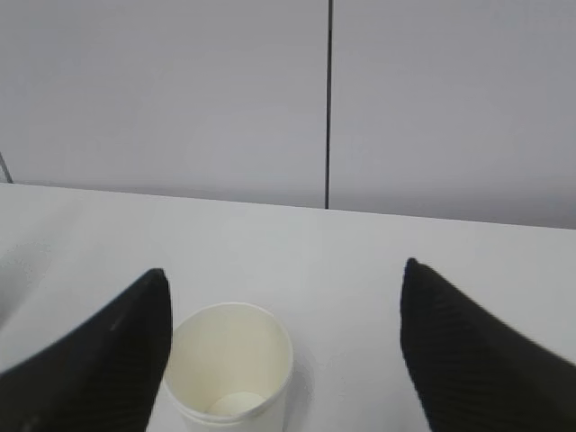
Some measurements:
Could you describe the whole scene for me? Two dark, blurry gripper fingers reach in from the lower left and lower right toward a cream-coloured, cup-like object on a whitish surface. Behind the surface are plain grey panels with a dark vertical line between them.
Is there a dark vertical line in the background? Yes, there is.
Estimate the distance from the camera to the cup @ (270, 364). approx. 28.2 centimetres
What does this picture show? A pale, rounded object sits on a light surface between two dark gripper fingers, with a plain grey background behind.
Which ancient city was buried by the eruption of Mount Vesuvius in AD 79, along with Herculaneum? Pompeii
